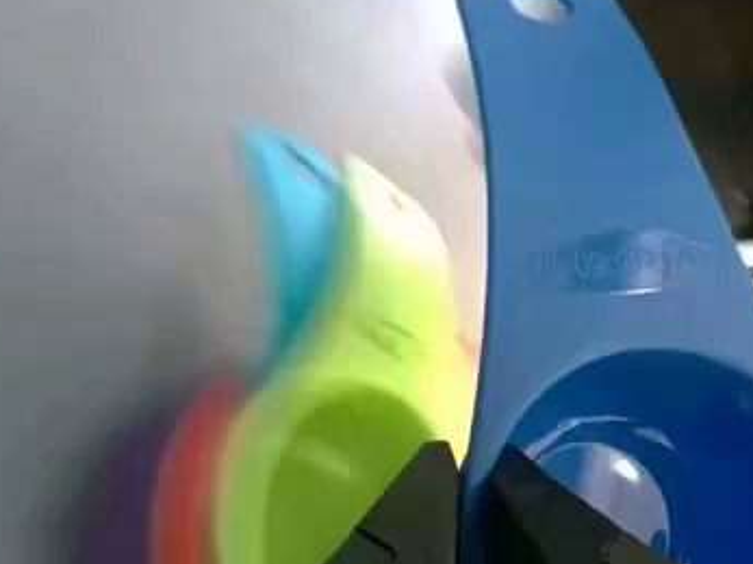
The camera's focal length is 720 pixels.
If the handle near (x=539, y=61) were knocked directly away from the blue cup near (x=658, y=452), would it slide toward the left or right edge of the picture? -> Left
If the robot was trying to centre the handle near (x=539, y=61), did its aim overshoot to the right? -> No
